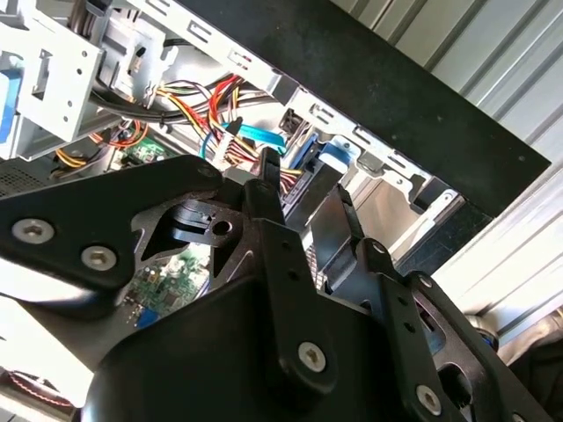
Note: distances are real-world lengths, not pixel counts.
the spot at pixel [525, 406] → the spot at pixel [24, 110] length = 26 centimeters
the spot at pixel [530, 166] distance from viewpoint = 16 centimeters
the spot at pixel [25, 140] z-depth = 22 centimeters
